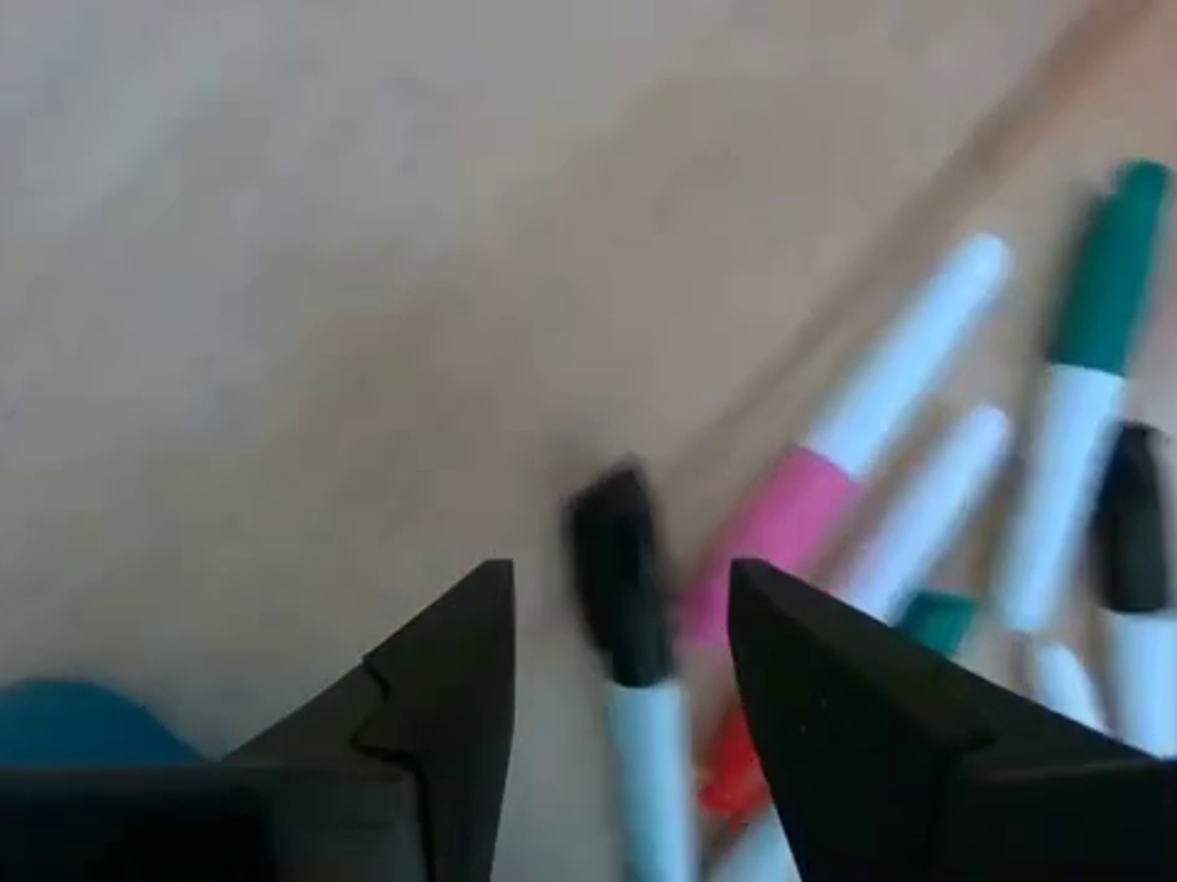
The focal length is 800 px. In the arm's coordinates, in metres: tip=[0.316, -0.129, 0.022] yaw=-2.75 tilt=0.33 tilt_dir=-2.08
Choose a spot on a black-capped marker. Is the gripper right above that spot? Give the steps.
Black-capped marker: pixel (638, 674)
Where the gripper would land: (561, 541)
Gap right in the picture ~ 0.013 m
Gap up in the picture ~ -0.023 m
Picture right, in the arm's axes = (cos(yaw), sin(yaw)) = (cos(-2.75), sin(-2.75)) = (-0.924, -0.382)
Picture up, in the arm's axes = (-sin(yaw), cos(yaw)) = (0.382, -0.924)
Move = gap right * picture right + gap up * picture up = 0.013 * (-0.924, -0.382) + (-0.023) * (0.382, -0.924) = (-0.021, 0.016) m
New position = tip + move = (0.316, -0.129) + (-0.021, 0.016) = (0.295, -0.113) m
Length of the move = sqrt((-0.021)**2 + 0.016**2) = 0.026 m
Lined up (within 0.02 m)? 0.026 >= 0.02, so no
